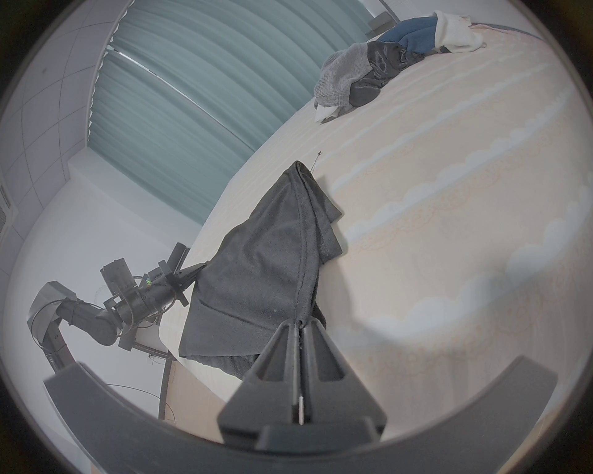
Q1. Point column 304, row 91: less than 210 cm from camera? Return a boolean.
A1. true

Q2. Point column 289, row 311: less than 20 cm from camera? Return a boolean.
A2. true

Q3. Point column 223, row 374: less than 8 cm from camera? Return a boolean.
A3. false

